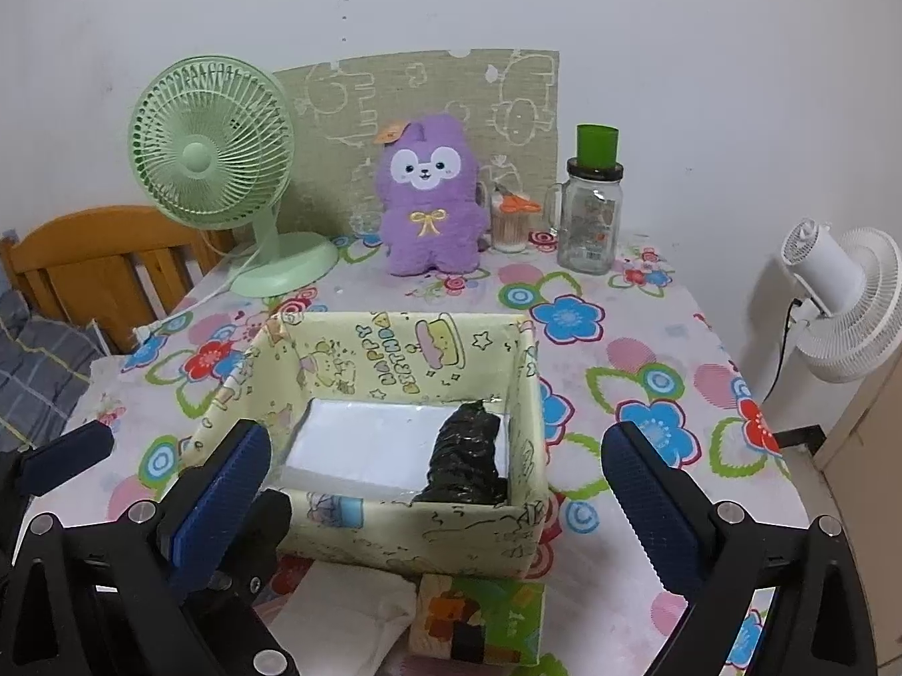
Operator: Tell which is farther away: the purple plush toy at pixel (429,195) or the yellow box at pixel (411,538). Reply in plain English.
Robot: The purple plush toy is further away.
Operator: Quick one: depth of the green patterned board at pixel (438,98)? Reply in plain English.
Robot: 52.9 cm, roughly.
Operator: Taking depth into account, what's the distance between the green patterned board at pixel (438,98) and the green desk fan at pixel (218,165)? Reply in plain English.
Robot: 31.6 cm
Operator: Grasp planning: width of the purple plush toy at pixel (429,195)? Reply in plain English.
Robot: About 12.8 cm across.
Operator: Quick one: depth of the green desk fan at pixel (218,165)? Reply in plain English.
Robot: Roughly 37.9 cm from the viewpoint.
